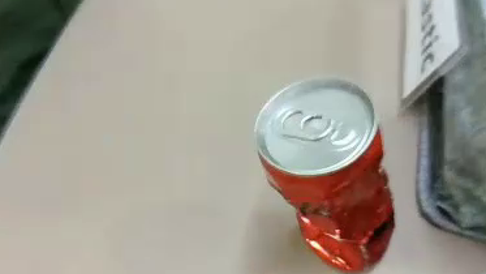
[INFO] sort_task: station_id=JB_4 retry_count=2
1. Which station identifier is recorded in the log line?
JB_4
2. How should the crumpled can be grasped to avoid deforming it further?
Gently, by its firm top rim
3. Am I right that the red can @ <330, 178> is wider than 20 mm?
Yes
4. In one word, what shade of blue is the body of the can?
Red
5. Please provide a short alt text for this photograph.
A dented drink can rests on a pale surface beside a tray with a printed label.
